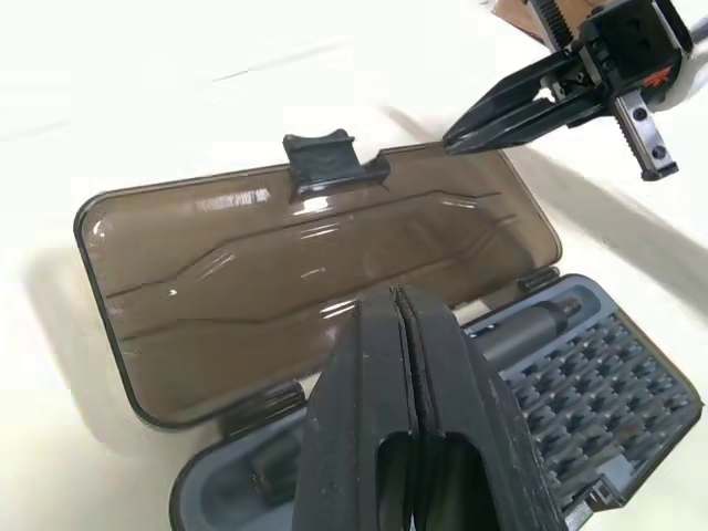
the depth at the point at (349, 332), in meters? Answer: 0.079
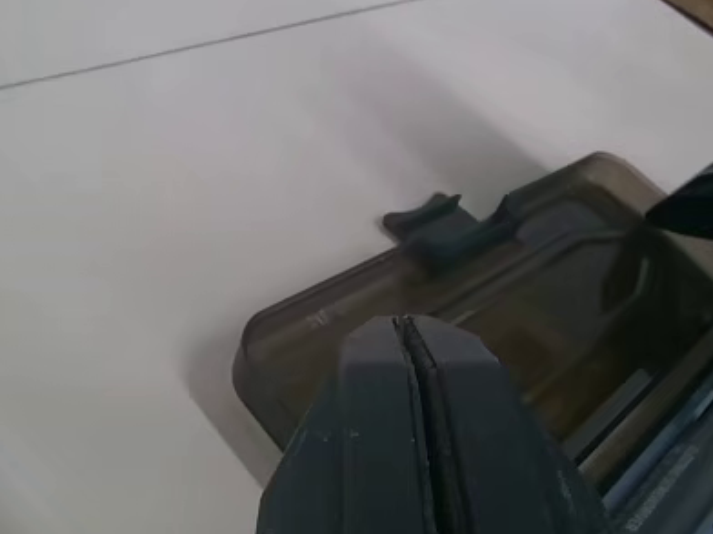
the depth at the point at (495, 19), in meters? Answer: 0.402
